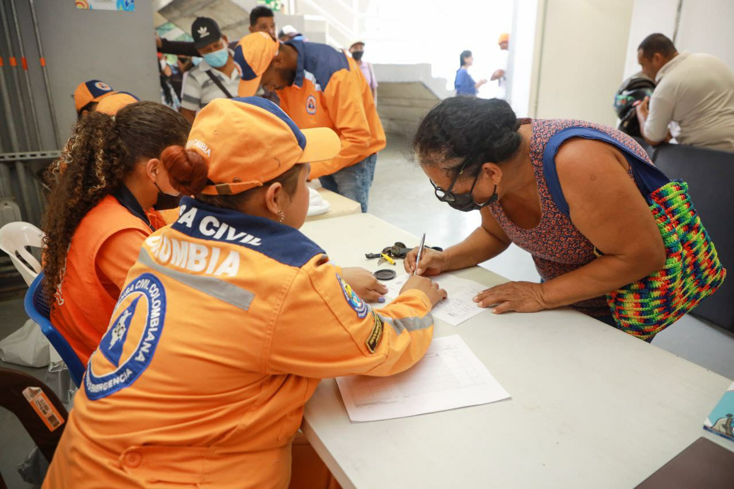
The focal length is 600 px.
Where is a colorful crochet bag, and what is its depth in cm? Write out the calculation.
Position in the image: (675, 233)
Opposite edges: (593, 128), (688, 310)
Size in the image = √((688 − 593)² + (310 − 128)²) = 205 px
Real size ≈ 43.7 cm
Depth = focal length × real size / size in the image = 600 × 43.7 / 205 = 127.9 cm
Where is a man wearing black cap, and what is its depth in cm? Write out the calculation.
Position in the image: (209, 69)
Opposite edges: (192, 120), (215, 22)
Size in the image = √((215 − 192)² + (120 − 22)²) = 101 px
Real size ≈ 46.3 cm
Depth = focal length × real size / size in the image = 600 × 46.3 / 101 = 275.0 cm
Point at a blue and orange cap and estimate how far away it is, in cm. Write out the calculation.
Position in the image: (253, 144)
Opposite edges: (187, 143), (340, 144)
Size in the image = √((340 − 187)² + (144 − 143)²) = 153 px
Real size ≈ 25.1 cm
Depth = focal length × real size / size in the image = 600 × 25.1 / 153 = 98.4 cm
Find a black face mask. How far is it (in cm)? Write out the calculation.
Position in the image: (463, 198)
Opposite edges: (434, 190), (498, 198)
Size in the image = √((498 − 434)² + (198 − 190)²) = 64 px
Real size ≈ 14.4 cm
Depth = focal length × real size / size in the image = 600 × 14.4 / 64 = 135.0 cm
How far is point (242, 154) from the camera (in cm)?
96.4
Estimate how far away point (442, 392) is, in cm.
104.9
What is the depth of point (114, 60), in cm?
290.0
